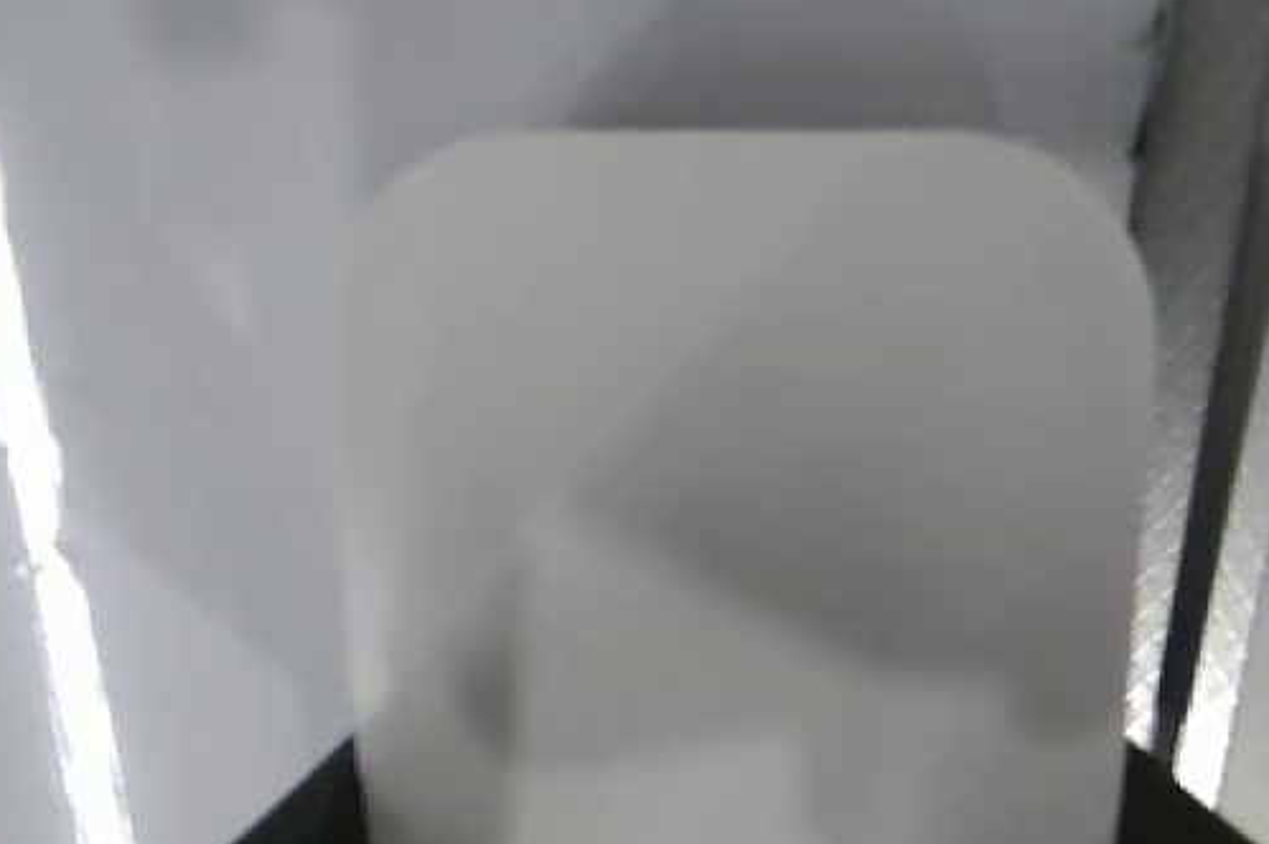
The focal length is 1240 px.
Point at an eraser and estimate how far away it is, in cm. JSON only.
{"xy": [743, 489], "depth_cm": 8.5}
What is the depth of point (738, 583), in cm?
8.7
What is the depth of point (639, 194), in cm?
8.0
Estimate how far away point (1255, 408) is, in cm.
12.2
